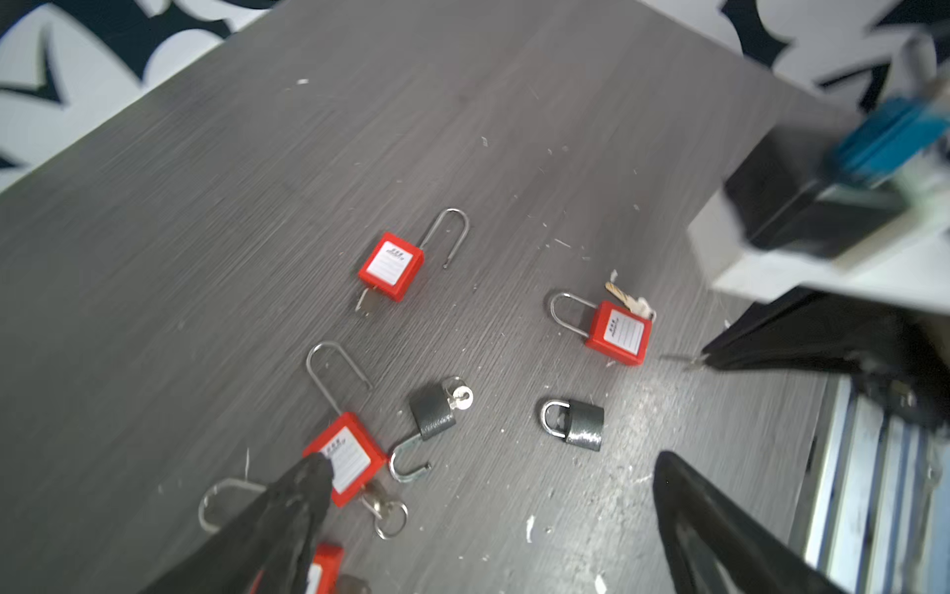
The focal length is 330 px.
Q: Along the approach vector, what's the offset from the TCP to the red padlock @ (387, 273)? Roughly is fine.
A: ~0.20 meters.
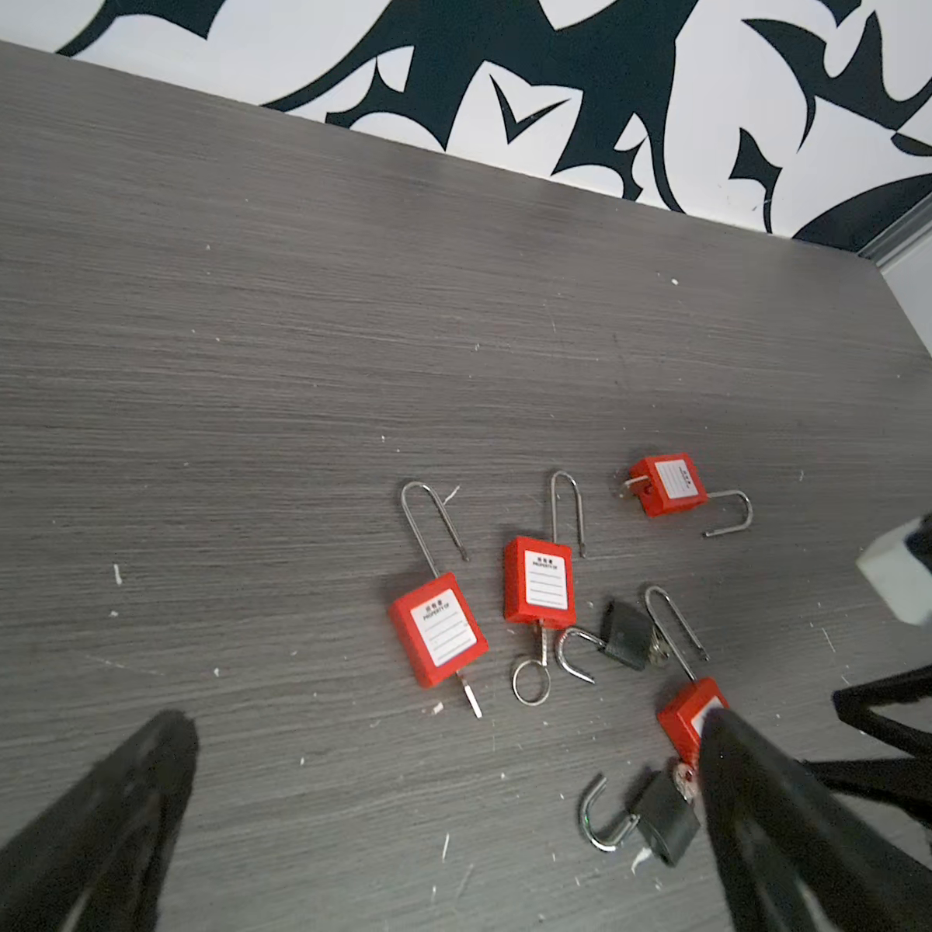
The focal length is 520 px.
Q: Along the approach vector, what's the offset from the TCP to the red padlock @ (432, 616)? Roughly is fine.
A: ~0.15 meters.
